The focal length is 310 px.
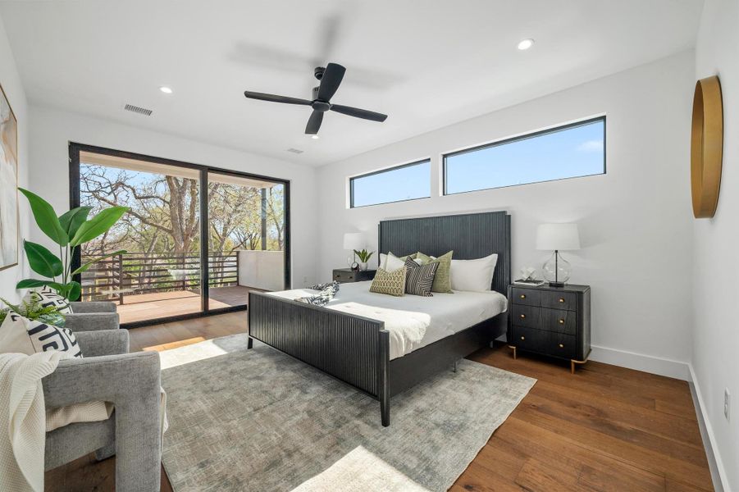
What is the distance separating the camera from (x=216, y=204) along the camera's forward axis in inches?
201

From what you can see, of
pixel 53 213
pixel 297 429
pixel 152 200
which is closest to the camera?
pixel 297 429

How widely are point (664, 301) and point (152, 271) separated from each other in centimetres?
598

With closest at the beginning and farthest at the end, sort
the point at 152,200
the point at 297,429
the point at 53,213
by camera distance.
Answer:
the point at 297,429, the point at 53,213, the point at 152,200

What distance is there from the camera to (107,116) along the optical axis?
3.90 metres

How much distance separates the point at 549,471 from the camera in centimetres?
160

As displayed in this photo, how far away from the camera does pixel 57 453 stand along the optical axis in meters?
1.16

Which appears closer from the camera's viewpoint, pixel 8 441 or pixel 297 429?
pixel 8 441

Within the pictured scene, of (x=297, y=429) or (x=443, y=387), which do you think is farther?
(x=443, y=387)

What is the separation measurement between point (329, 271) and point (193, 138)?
10.5ft

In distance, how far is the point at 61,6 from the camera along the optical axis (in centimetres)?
212

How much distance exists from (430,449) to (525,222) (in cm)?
270

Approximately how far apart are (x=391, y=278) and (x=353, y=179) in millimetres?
3045

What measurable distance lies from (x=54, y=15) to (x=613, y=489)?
4415 millimetres

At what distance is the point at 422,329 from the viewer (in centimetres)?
227

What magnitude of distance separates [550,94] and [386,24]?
2.12m

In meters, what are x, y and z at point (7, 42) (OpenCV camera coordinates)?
(-2.80, -1.58, 2.43)

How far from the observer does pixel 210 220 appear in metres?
5.03

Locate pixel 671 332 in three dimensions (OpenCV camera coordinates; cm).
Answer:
(262, 75, 271)

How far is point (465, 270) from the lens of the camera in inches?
145

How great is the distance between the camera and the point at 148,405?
1299 millimetres

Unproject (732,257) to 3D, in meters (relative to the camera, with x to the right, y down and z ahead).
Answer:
(1.65, 0.05, 1.42)

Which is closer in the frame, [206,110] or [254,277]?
[206,110]
